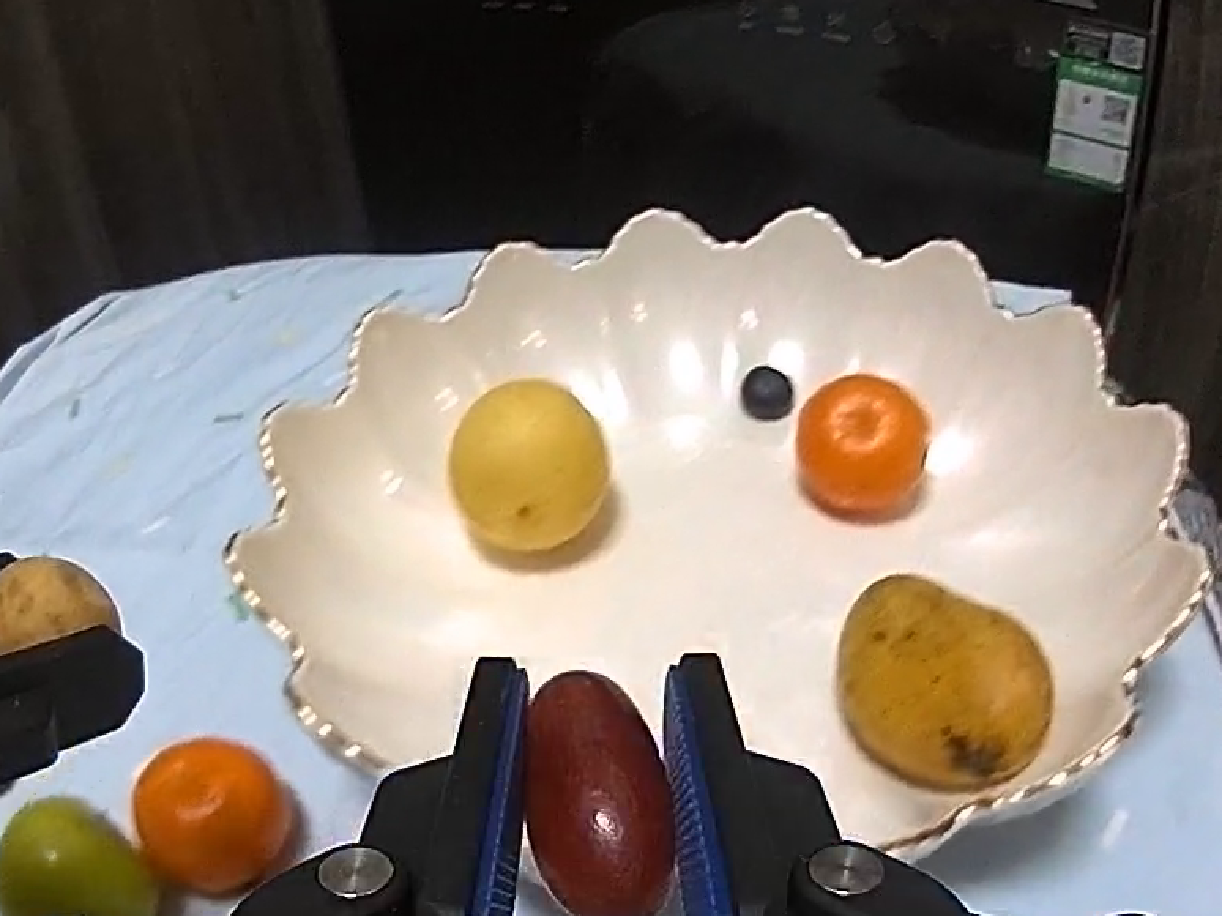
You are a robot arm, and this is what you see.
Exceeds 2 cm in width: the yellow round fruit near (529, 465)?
Yes.
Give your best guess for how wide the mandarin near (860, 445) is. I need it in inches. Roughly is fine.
2
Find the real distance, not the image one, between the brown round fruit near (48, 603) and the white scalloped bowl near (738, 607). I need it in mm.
215
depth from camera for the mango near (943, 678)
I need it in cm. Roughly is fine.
22
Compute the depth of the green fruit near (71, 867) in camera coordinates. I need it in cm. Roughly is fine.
20
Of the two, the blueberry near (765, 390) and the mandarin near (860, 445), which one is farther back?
blueberry
